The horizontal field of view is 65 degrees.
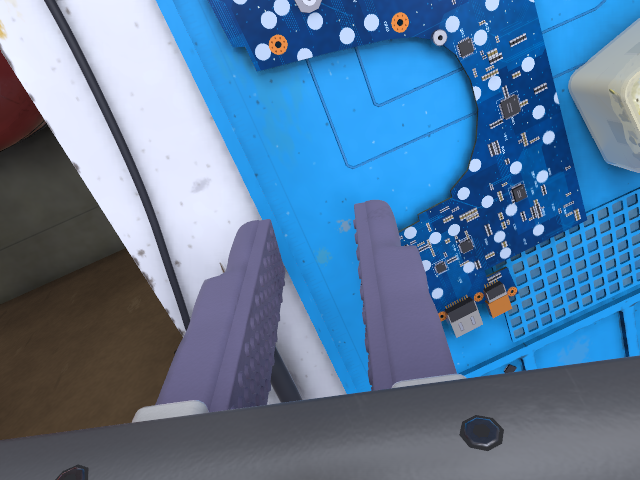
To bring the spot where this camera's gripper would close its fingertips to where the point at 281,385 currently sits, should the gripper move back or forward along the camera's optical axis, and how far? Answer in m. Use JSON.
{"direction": "forward", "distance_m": 0.069}

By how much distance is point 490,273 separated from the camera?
9.16 inches

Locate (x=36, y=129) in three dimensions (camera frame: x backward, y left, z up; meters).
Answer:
(-0.785, 0.446, 0.174)

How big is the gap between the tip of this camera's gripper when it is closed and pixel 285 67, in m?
0.069

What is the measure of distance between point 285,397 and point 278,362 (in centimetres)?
1.9

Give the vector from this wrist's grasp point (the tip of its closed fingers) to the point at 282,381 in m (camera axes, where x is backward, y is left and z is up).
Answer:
(-0.069, 0.016, -0.063)

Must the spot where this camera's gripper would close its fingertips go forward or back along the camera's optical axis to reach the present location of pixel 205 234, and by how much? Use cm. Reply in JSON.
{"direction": "forward", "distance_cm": 4.8}

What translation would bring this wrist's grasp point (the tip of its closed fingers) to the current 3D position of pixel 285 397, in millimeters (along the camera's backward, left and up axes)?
(-73, 15, -71)

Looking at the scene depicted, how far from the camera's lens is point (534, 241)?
0.226m

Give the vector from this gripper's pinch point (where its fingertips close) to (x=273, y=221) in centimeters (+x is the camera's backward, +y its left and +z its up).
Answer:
(-4.8, 1.8, 0.7)

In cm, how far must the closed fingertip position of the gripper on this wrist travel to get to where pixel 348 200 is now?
5.6

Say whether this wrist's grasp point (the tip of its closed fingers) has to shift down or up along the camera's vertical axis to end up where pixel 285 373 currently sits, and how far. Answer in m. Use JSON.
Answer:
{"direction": "down", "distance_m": 0.060}

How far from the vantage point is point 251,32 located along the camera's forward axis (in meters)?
0.171

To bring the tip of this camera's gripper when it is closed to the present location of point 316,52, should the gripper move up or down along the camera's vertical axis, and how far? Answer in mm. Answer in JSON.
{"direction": "up", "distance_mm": 66}

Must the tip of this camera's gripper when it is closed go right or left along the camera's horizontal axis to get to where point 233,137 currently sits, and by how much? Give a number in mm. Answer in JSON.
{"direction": "left", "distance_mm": 32}

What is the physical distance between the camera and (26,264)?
3.064ft

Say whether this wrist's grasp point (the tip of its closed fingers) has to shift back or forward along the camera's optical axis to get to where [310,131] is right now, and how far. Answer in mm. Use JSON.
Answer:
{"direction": "forward", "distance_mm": 39}

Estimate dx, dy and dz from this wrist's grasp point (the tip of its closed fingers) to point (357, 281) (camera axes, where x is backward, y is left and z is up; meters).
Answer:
(-0.067, -0.017, -0.019)
